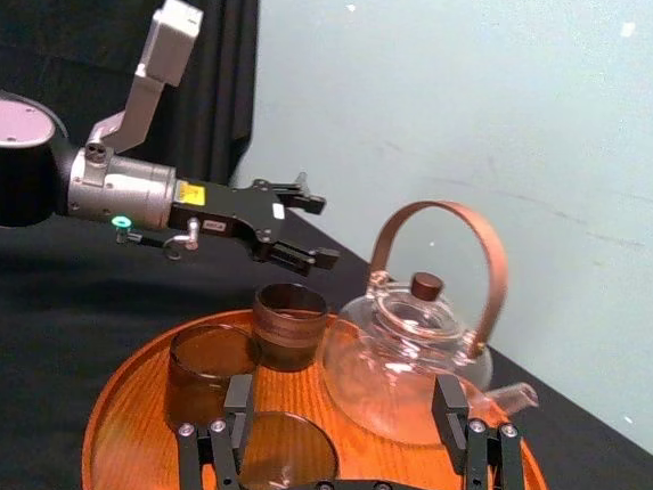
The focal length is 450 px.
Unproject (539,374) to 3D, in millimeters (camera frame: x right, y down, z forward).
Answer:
(244, 148, 506)

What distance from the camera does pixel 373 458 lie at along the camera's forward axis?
0.330 metres

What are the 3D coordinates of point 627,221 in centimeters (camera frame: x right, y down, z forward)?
(29.4, -2.3, 43.3)

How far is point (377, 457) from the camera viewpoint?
1.091 ft

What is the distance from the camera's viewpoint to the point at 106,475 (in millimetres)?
270

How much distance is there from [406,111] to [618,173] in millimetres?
304

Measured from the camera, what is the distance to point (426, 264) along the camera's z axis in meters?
0.635

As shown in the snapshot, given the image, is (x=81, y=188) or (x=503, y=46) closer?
(x=81, y=188)

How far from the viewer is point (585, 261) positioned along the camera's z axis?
0.465 meters

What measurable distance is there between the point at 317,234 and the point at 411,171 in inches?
9.10

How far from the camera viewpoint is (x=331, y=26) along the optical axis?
0.791 metres

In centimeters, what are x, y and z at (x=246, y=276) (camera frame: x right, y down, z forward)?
(-10.4, 4.1, 58.4)

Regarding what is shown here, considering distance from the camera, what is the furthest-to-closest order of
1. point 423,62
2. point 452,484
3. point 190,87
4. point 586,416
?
point 190,87
point 423,62
point 586,416
point 452,484

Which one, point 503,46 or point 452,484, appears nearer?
point 452,484

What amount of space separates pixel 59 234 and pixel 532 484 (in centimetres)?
59.9

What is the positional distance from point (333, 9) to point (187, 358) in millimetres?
674

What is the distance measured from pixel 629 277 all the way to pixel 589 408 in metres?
0.145

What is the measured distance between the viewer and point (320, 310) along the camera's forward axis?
425 millimetres

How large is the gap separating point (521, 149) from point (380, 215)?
0.808 ft

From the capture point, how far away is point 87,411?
1.052ft

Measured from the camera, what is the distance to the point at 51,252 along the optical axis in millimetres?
535

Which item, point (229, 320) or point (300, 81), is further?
point (300, 81)

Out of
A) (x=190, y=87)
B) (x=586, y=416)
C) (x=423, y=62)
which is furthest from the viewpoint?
(x=190, y=87)
